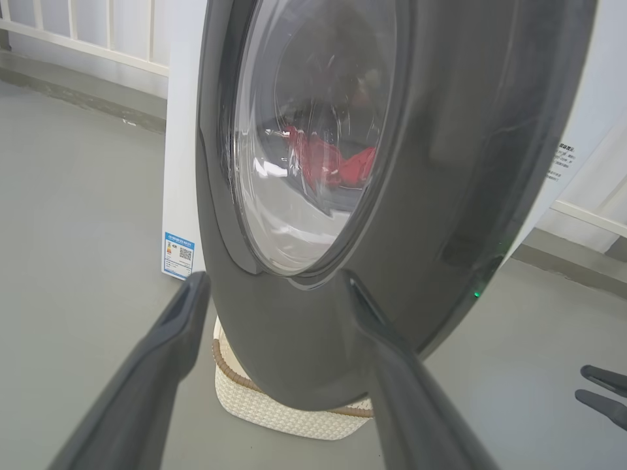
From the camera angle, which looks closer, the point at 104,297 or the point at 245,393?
the point at 245,393

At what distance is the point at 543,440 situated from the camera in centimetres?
64.7

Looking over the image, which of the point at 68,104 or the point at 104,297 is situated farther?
the point at 68,104

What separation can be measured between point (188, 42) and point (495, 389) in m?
0.858

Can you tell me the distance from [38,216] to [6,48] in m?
0.997

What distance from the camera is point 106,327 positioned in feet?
1.753

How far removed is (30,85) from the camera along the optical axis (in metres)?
1.114

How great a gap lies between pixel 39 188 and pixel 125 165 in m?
0.254

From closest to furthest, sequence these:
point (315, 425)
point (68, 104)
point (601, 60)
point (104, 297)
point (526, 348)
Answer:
1. point (601, 60)
2. point (315, 425)
3. point (104, 297)
4. point (526, 348)
5. point (68, 104)

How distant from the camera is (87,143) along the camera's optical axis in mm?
977

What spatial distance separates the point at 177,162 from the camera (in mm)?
514

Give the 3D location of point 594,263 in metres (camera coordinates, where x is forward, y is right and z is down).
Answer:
(1.291, 1.036, 0.105)

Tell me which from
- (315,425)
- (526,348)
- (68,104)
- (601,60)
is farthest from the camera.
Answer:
(68,104)

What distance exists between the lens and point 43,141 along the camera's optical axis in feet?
2.983

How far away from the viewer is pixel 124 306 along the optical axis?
57.8 cm

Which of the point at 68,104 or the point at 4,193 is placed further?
the point at 68,104

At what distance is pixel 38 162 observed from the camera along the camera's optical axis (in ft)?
2.687

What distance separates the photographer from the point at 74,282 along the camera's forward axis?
0.574 m

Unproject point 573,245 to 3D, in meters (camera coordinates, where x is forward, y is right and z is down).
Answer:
(1.393, 1.038, 0.040)

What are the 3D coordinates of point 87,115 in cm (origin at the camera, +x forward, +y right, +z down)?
(112.7, -88.3, -46.8)

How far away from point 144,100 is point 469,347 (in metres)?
1.299

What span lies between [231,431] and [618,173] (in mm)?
1502

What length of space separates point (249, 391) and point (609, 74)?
1.864ft
